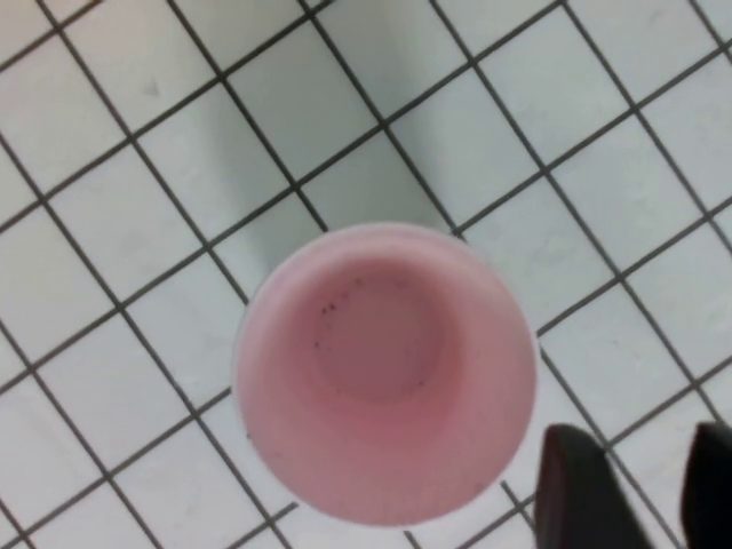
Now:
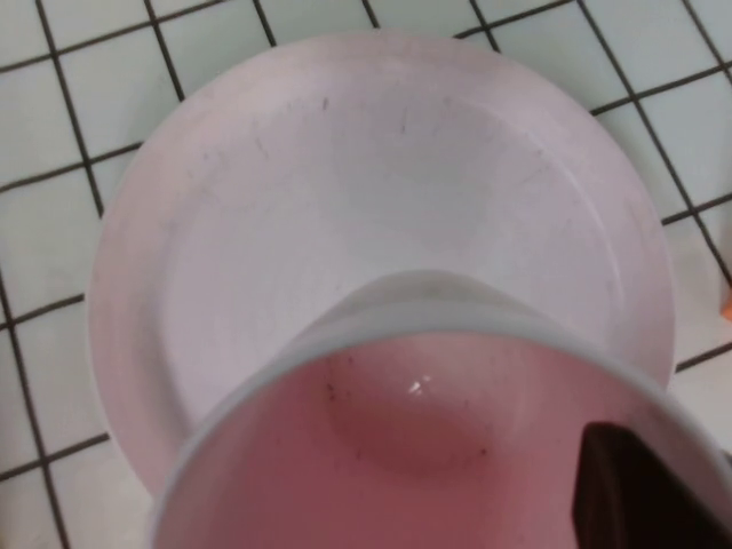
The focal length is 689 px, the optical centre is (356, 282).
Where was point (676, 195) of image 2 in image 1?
out of view
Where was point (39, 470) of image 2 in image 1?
out of view
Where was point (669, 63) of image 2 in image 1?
out of view
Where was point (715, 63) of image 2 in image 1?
out of view
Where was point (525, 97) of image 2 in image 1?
out of view
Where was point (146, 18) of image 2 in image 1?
out of view
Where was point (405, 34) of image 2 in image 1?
out of view
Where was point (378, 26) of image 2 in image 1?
out of view
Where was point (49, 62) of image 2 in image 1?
out of view
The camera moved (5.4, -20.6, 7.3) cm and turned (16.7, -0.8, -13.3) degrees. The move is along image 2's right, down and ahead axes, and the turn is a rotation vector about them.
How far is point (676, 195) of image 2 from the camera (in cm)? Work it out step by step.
In image 1: out of view, so can't triangulate
Depth ≈ 30.4 cm
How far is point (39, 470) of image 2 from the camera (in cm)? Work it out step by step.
In image 1: out of view, so can't triangulate
Depth ≈ 27.8 cm
